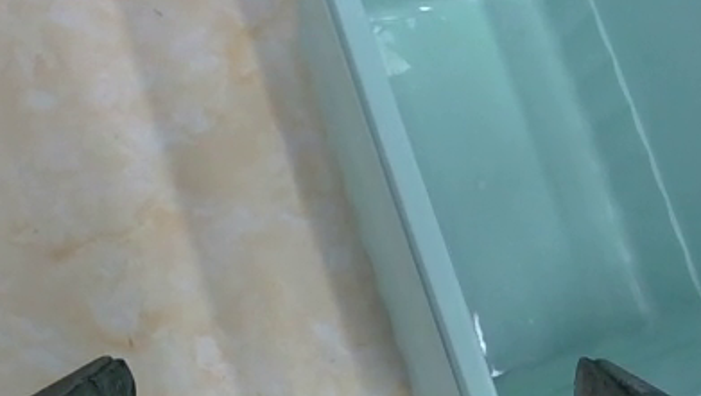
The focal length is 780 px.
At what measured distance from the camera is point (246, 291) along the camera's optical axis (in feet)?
1.399

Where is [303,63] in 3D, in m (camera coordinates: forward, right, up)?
(0.468, -0.028, 0.078)

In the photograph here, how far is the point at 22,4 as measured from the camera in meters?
0.440

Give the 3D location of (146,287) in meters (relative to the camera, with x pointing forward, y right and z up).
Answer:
(0.414, -0.110, -0.049)

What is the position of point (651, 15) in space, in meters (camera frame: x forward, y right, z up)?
(0.437, 0.166, 0.100)

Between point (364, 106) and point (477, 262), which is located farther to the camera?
point (477, 262)

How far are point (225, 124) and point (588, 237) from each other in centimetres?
23.1

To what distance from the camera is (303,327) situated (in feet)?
1.404

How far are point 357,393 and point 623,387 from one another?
12.46 inches

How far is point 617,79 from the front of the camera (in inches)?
18.44

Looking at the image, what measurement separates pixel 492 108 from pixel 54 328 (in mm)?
286

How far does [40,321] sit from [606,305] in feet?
1.073

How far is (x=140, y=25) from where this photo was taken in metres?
0.453

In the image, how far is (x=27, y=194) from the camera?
1.354 ft

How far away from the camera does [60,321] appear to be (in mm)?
399

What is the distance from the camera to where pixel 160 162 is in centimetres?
43.5

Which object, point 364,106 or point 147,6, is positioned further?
point 147,6

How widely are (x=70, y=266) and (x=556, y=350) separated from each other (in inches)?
11.05

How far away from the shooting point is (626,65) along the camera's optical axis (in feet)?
1.517

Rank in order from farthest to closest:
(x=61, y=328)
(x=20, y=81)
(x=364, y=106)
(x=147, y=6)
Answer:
1. (x=147, y=6)
2. (x=20, y=81)
3. (x=61, y=328)
4. (x=364, y=106)

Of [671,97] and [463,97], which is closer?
[671,97]

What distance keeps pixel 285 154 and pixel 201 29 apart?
0.088 metres

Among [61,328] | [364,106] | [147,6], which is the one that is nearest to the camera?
[364,106]
